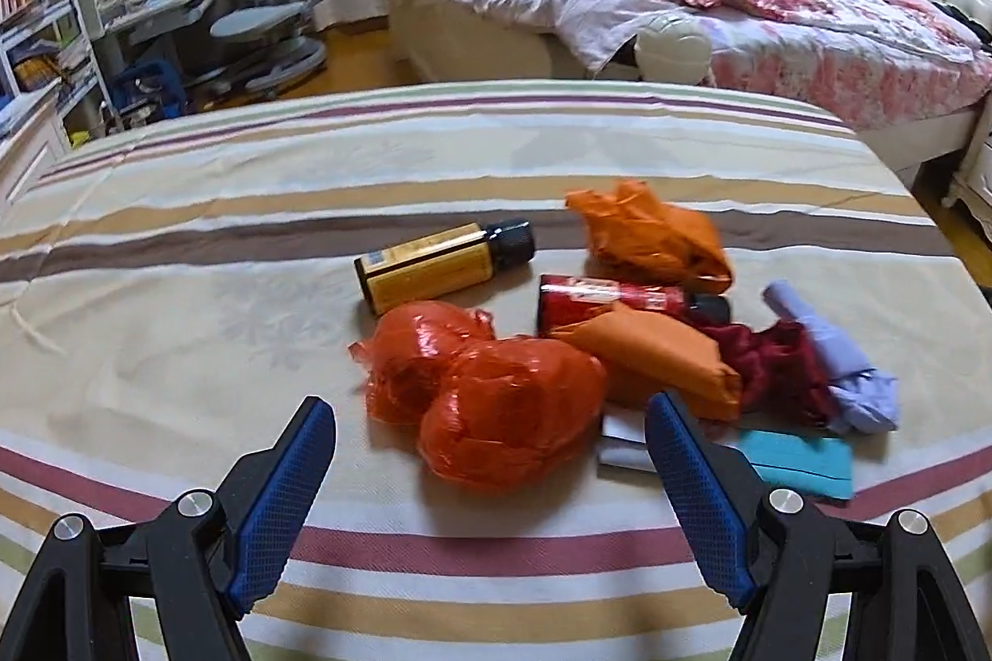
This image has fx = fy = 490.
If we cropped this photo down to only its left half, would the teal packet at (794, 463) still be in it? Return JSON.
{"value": "no"}
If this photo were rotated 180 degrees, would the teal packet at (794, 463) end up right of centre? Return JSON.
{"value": "no"}
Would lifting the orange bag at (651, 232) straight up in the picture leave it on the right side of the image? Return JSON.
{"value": "yes"}
